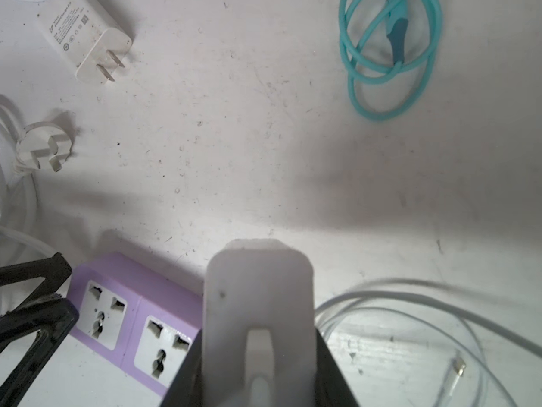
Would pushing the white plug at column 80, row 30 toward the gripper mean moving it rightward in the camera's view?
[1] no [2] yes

2

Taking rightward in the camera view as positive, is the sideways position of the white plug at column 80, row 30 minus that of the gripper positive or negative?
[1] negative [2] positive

1

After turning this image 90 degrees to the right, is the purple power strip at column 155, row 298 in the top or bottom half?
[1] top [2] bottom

1

